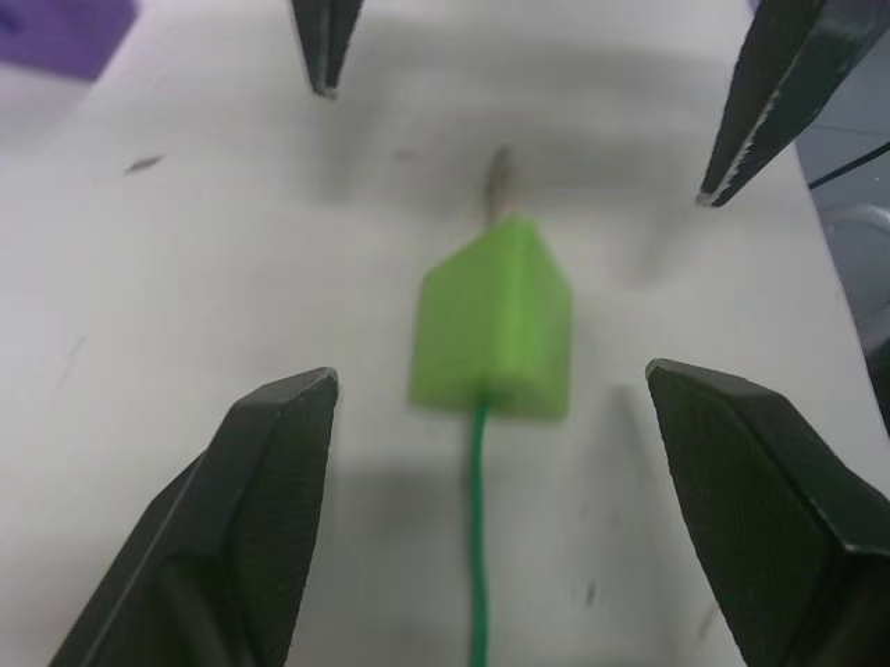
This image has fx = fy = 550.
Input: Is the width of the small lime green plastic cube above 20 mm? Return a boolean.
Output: True
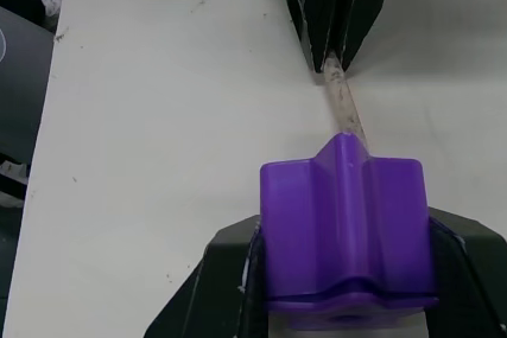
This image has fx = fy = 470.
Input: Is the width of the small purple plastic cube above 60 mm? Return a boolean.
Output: False
